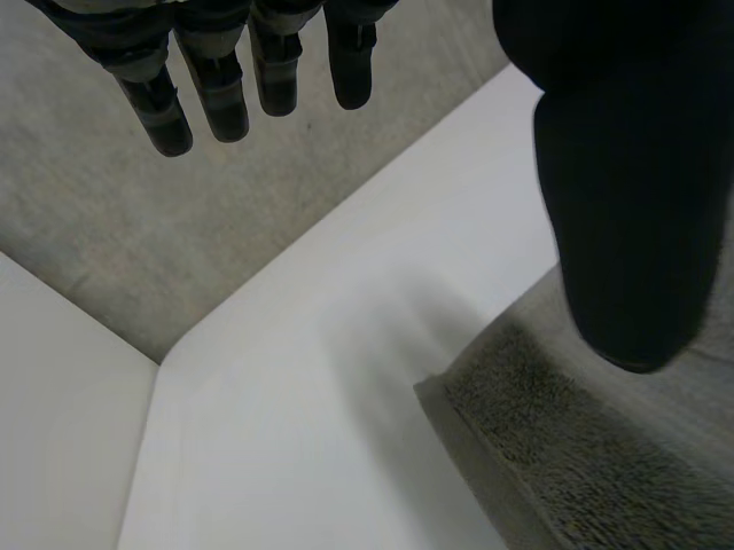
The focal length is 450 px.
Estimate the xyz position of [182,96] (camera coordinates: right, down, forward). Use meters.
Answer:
(-0.206, -0.203, 0.498)

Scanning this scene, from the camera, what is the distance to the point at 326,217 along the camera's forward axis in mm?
589

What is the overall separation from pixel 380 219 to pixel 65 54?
364mm

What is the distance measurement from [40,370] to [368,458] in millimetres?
347

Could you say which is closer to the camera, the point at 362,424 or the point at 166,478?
the point at 362,424

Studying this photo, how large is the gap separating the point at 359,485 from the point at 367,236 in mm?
278

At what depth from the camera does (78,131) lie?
48.5cm

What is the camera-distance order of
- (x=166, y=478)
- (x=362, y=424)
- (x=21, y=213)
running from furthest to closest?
(x=21, y=213) > (x=166, y=478) > (x=362, y=424)

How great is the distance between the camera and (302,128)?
546 millimetres

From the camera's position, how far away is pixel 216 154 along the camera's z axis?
20.91 inches

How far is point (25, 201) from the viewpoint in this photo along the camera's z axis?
49.8 cm

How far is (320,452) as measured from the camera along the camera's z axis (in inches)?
12.29

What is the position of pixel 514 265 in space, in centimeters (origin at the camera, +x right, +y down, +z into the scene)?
(10.6, -1.0, 32.7)

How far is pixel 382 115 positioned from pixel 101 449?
1.567 ft

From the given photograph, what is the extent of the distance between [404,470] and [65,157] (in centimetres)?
48.9

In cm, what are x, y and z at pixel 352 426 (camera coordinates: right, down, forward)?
(-1.1, 10.3, 31.2)

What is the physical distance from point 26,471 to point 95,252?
27.2cm

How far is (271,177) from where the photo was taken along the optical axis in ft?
1.83

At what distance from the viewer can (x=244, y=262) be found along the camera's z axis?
59.4cm

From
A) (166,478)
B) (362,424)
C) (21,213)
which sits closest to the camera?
(362,424)

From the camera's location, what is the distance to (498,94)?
538 millimetres

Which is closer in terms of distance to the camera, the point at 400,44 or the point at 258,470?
the point at 258,470
